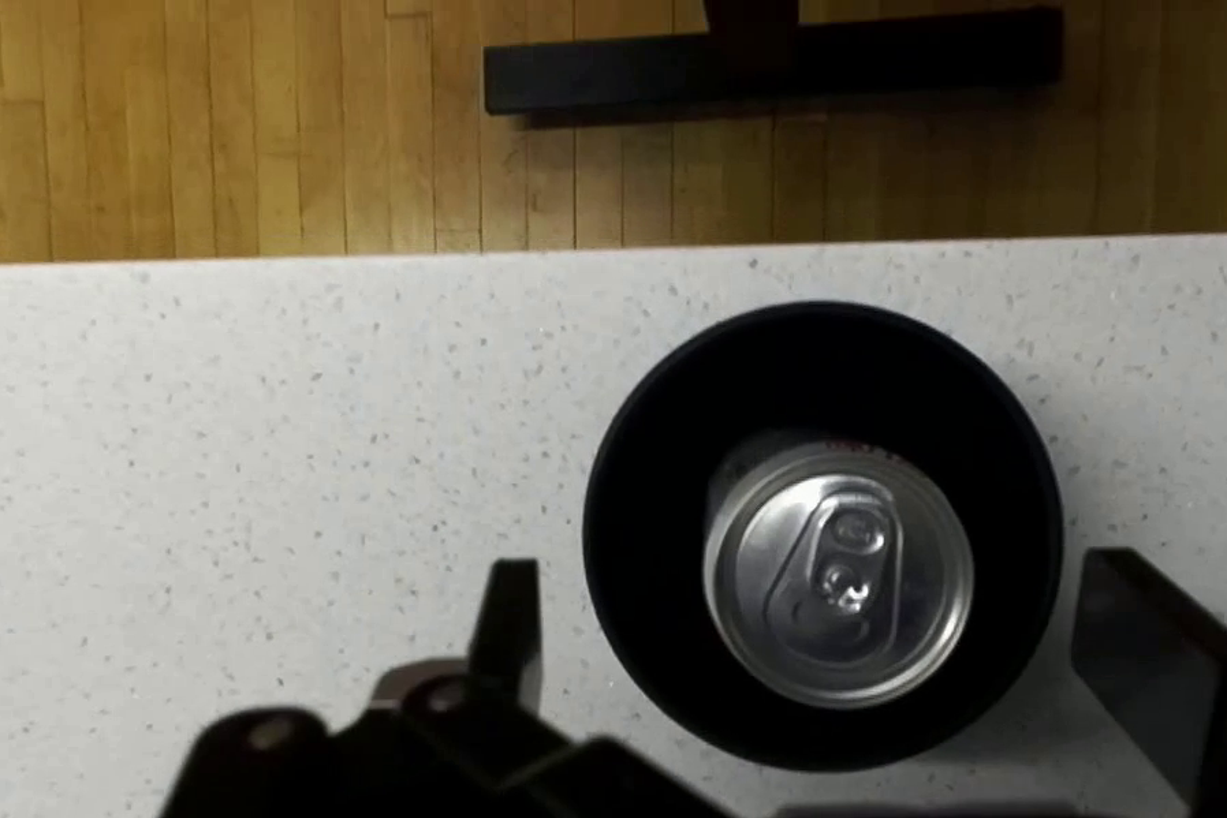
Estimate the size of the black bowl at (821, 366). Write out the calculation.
Real size ≈ 12.5 cm
Edges: (584, 536), (1062, 536)
Size in the image = 1062 − 584 = 478 px
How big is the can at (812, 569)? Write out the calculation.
Real size ≈ 6.5 cm
Edges: (703, 558), (973, 587)
Size in the image = √((973 − 703)² + (587 − 558)²) = 272 px
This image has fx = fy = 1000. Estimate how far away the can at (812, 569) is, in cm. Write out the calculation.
Depth = focal length × real size / size in the image = 1000 × 6.5 / 272 = 23.9 cm
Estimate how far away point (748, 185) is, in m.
1.162
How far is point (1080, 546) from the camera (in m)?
0.309
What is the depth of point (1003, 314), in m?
0.308
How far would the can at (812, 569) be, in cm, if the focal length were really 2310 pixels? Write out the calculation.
Depth = focal length × real size / size in the image = 2310 × 6.5 / 272 = 55.2 cm
